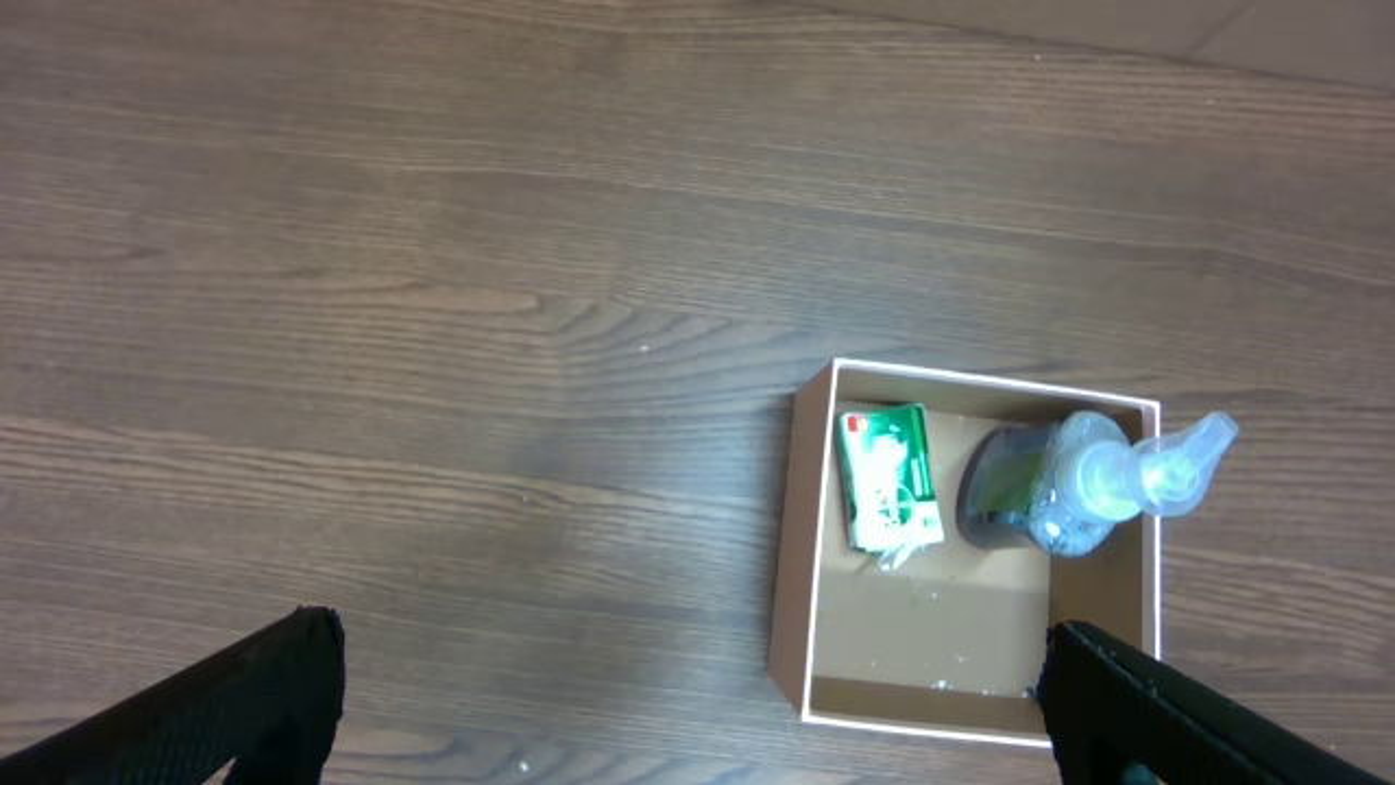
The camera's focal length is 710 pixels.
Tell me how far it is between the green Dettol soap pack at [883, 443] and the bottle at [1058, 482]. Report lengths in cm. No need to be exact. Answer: My estimate is 11 centimeters.
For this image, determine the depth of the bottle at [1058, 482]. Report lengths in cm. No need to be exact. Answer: 37 centimeters.
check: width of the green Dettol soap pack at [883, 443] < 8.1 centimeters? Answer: Yes
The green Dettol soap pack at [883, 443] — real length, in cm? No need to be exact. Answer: Looks like 10 centimeters.
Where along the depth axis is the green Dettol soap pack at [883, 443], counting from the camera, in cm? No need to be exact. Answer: It's 45 centimeters away.
